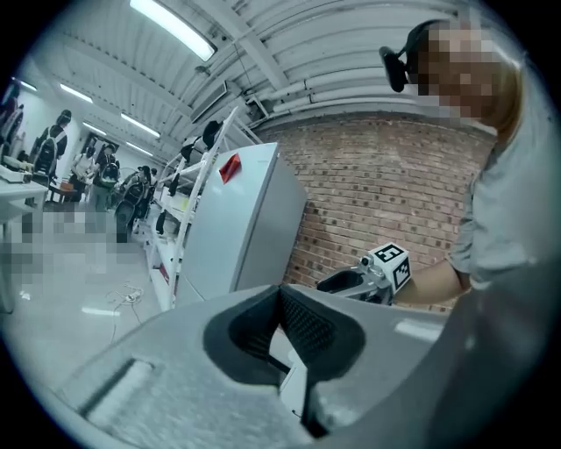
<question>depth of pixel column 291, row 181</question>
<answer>0.765 m</answer>
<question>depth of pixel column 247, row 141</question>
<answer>1.134 m</answer>
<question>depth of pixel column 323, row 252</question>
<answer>0.940 m</answer>
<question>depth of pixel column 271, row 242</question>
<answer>0.718 m</answer>
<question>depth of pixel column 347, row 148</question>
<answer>1.016 m</answer>
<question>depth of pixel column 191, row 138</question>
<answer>1.606 m</answer>
